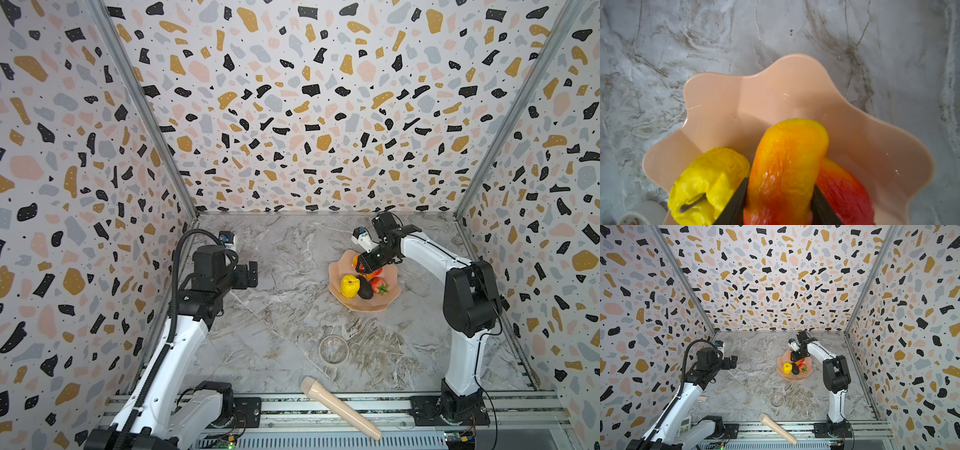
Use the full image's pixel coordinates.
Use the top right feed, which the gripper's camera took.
**The bumpy yellow fruit at column 709, row 179 on the left side of the tool?**
yes

